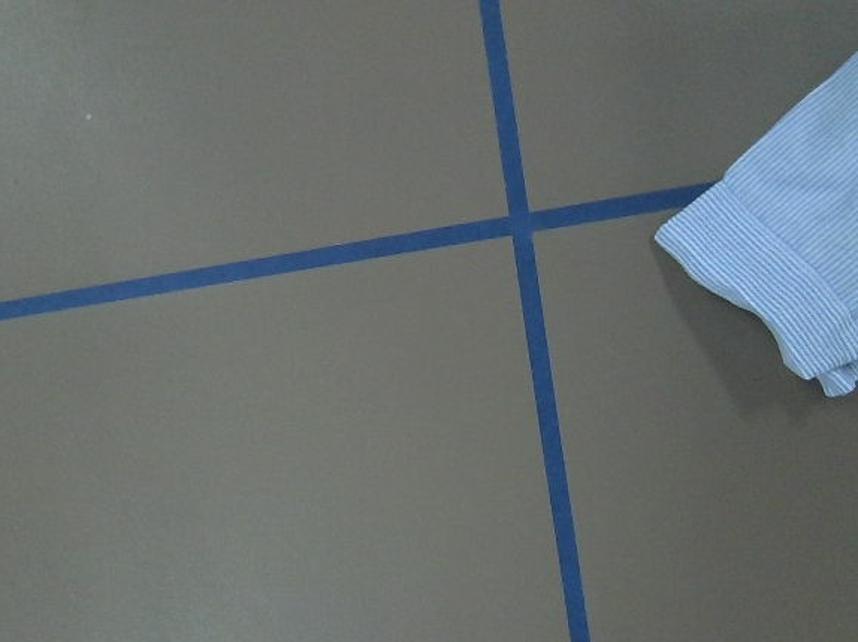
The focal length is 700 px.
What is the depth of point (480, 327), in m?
0.360
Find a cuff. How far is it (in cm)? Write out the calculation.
Position in the image: (730, 253)
Edges: (744, 307), (797, 254)
Size in pixels = √((797 - 744)² + (307 - 254)²) = 75 px
True size ≈ 3.6 cm
Depth = focal length × true size / size in pixels = 700 × 3.6 / 75 = 33.6 cm
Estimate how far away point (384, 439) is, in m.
0.369
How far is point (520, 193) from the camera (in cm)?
35.3
